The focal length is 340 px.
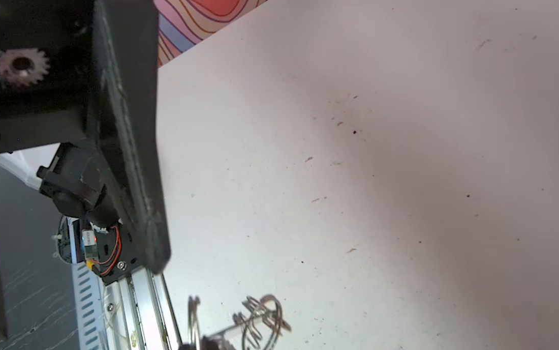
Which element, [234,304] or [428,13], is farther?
[428,13]

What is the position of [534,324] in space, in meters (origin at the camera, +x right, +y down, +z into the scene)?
(0.211, 0.121, 0.367)

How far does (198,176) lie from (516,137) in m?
0.375

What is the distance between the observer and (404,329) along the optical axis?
37.3cm

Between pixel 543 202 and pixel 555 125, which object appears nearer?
pixel 543 202

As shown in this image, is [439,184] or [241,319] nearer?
[241,319]

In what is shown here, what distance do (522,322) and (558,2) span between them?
1.295 feet

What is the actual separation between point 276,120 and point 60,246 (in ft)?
1.224

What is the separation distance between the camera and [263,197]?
46.2 centimetres

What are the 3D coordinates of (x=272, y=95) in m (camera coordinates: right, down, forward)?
(-0.017, -0.116, 0.544)

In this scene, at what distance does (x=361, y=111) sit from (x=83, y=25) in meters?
0.436

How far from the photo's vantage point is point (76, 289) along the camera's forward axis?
0.428m

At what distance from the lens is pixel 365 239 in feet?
1.373

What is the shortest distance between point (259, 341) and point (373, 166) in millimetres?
236

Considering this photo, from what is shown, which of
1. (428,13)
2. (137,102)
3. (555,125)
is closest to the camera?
(137,102)

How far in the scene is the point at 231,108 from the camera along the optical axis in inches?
21.50

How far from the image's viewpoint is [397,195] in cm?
44.0

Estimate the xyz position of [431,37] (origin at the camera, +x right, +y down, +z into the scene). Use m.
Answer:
(0.202, -0.181, 0.545)

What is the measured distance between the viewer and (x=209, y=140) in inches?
20.51

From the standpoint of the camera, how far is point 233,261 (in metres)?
0.424

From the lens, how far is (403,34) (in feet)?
1.831

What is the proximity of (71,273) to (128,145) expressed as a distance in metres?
0.450

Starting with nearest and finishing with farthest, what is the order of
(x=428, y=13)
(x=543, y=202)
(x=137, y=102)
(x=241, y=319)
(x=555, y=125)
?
1. (x=137, y=102)
2. (x=241, y=319)
3. (x=543, y=202)
4. (x=555, y=125)
5. (x=428, y=13)
